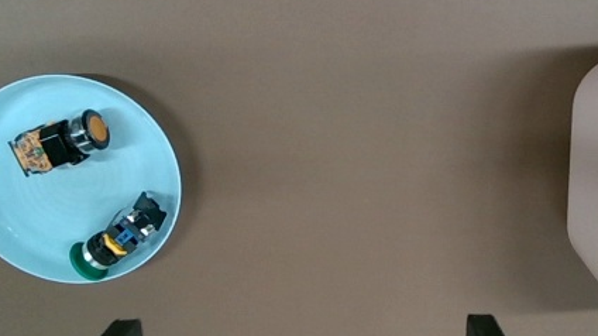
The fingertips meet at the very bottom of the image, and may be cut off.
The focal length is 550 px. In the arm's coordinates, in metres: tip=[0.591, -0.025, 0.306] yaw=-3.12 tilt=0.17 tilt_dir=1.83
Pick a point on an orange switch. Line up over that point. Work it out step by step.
Orange switch: pixel (65, 139)
Where the gripper would land: (315, 101)
Offset right in the picture ≈ -0.200 m
Offset up in the picture ≈ -0.018 m
Picture right, in the arm's axes = (cos(yaw), sin(yaw)) = (cos(-3.12), sin(-3.12)) = (-1.000, -0.022)
Picture up, in the arm's axes = (-sin(yaw), cos(yaw)) = (0.022, -1.000)
Move = offset right × picture right + offset up × picture up = -0.200 × (-1.000, -0.022) + (-0.018) × (0.022, -1.000) = (0.200, 0.022) m
Target = tip + move = (0.591, -0.025) + (0.200, 0.022) = (0.791, -0.003) m
Length of the move = √(0.200² + 0.022²) = 0.201 m
Lined up to begin with (within 0.02 m)? 0.201 ≥ 0.02, so no
